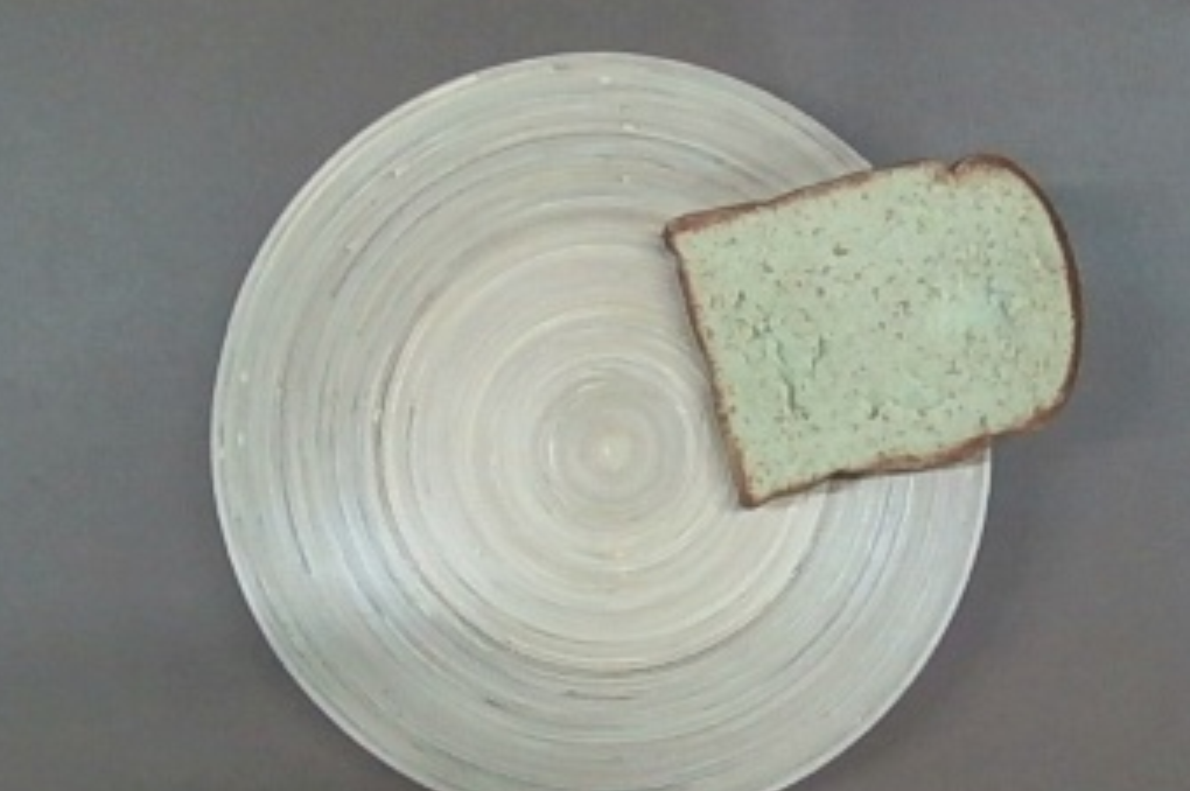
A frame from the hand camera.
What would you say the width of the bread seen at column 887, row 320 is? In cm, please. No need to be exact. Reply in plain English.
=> Width-wise, the bread seen at column 887, row 320 comes in at 14 cm.
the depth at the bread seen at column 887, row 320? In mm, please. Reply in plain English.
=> The bread seen at column 887, row 320 appears at a camera distance of 498 mm.
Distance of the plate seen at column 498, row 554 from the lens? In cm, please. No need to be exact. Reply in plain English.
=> The distance from the camera to the plate seen at column 498, row 554 is 56 cm.
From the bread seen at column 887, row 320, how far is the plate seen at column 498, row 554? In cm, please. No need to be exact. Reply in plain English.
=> The direct distance between the bread seen at column 887, row 320 and the plate seen at column 498, row 554 works out to 18 cm.
